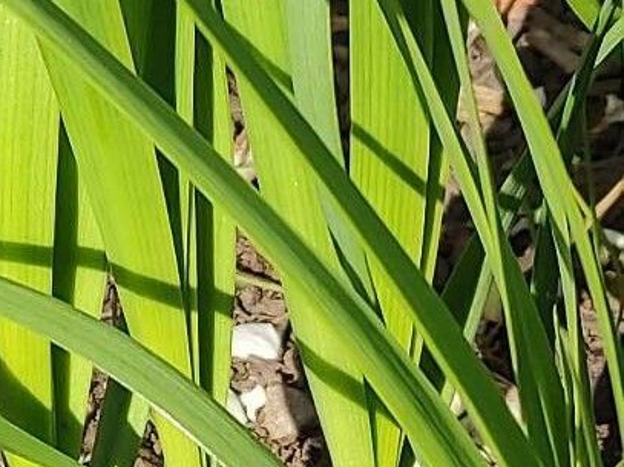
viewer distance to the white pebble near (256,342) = 82.4 cm
